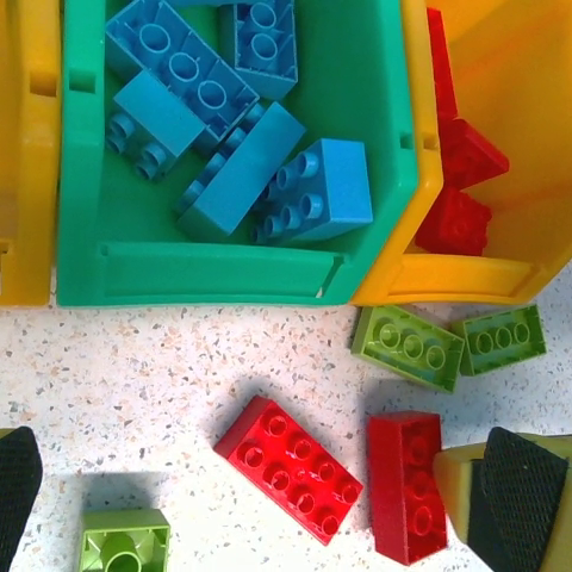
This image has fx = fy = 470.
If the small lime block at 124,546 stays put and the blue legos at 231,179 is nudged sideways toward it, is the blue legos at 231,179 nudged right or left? left
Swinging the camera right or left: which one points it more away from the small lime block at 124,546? right
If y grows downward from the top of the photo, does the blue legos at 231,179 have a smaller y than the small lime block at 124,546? yes
